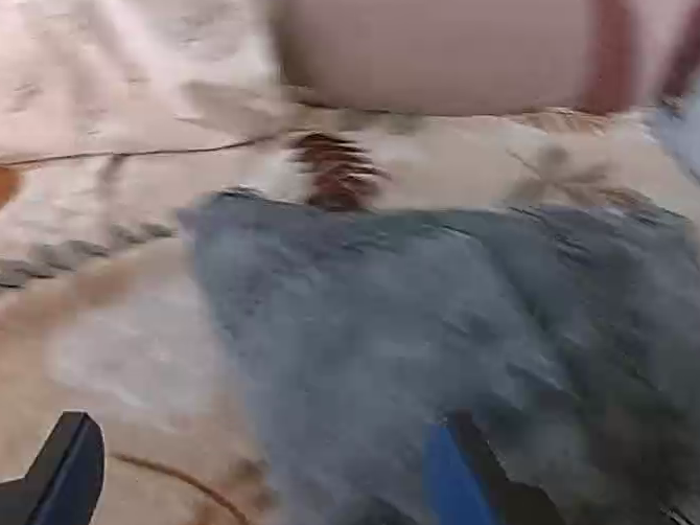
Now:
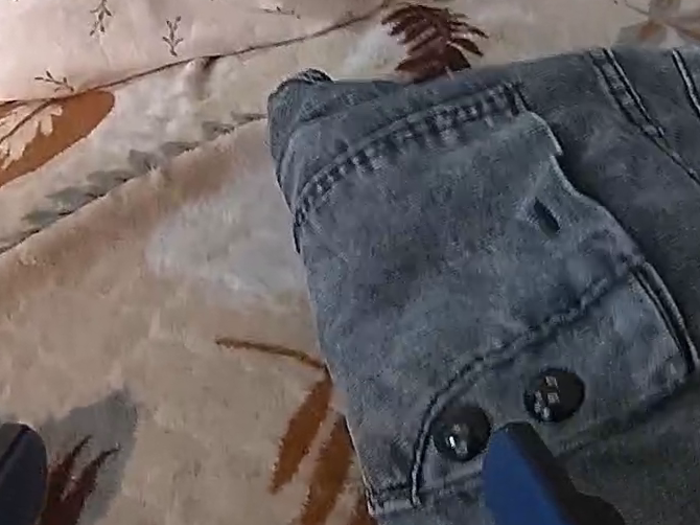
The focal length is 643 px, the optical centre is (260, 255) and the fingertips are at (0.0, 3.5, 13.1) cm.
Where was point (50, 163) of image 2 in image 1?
out of view
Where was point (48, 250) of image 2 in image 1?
out of view
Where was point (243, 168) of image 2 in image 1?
[149, 285]
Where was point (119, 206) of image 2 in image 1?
[28, 304]
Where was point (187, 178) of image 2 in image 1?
[95, 286]
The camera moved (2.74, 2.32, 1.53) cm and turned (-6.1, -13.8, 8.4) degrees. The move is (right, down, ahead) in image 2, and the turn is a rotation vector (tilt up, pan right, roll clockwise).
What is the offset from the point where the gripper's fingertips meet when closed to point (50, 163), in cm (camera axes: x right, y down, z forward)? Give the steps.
Match in image 1: out of view, so can't triangulate
Estimated depth ~ 33.1 cm
Right of the camera ~ -11.3 cm
Down from the camera ~ -4.9 cm
Offset = (right, down, depth) - fingertips = (-11.3, -4.9, 33.1) - (0.0, 3.5, 13.1) = (-11.3, -8.4, 20.0) cm
Is that point where the fingertips would close? no
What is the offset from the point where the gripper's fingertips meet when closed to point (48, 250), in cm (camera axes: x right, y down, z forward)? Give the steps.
Match in image 1: out of view, so can't triangulate
Estimated depth ~ 26.3 cm
Right of the camera ~ -9.0 cm
Down from the camera ~ -0.2 cm
Offset = (right, down, depth) - fingertips = (-9.0, -0.2, 26.3) - (0.0, 3.5, 13.1) = (-9.0, -3.7, 13.2) cm
Is that point where the fingertips would close? no
